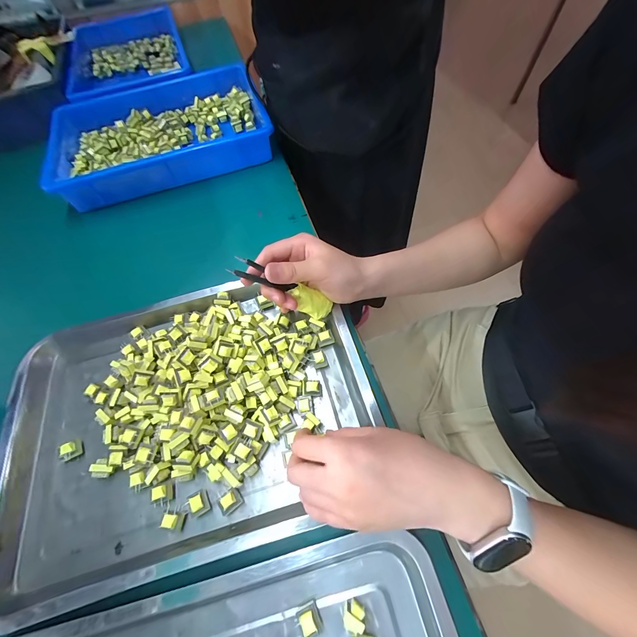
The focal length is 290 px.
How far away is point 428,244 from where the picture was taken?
0.375 meters

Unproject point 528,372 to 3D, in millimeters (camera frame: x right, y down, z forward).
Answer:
(242, 62, 340)

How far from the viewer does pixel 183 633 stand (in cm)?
24.6

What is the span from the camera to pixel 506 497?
216mm

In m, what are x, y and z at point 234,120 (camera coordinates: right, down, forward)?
(-0.163, -0.385, 0.573)

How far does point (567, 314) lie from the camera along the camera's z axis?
0.322 metres

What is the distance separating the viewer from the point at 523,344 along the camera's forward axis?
349 mm

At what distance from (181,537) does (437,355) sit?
389 millimetres

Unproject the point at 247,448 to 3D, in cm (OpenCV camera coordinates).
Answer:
(-6.9, 12.6, 28.6)

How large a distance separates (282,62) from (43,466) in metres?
0.543

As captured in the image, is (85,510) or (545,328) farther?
(545,328)

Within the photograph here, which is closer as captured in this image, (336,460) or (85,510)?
(336,460)

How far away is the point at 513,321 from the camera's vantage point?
1.188ft

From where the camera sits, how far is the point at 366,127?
16.44 inches

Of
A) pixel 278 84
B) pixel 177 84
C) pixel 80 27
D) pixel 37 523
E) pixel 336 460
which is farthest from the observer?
pixel 80 27

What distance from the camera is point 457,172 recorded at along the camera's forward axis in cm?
178.0

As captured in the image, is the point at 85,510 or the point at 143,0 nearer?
the point at 85,510

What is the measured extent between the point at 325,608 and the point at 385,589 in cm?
5.4

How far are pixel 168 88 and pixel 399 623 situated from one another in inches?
34.37

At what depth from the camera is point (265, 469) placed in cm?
30.4

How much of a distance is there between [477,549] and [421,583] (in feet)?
0.253

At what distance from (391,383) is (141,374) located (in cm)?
32.6

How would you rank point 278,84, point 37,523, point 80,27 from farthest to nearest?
point 80,27, point 278,84, point 37,523
